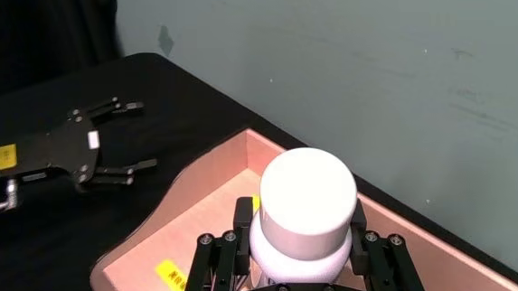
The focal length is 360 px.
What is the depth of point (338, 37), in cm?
46.0
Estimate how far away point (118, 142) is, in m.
0.57
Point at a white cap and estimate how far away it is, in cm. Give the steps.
Position in the image: (306, 186)
Endpoints: (306, 259), (310, 148)
Span in the image = sqrt((310 - 306)**2 + (259 - 148)**2) = 111 px
Actual span ~ 3.9 cm
Depth = focal length * actual span / span in the image = 360 * 3.9 / 111 = 12.6 cm
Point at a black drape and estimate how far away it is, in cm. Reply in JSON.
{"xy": [55, 4], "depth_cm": 85.6}
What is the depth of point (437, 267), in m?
0.27
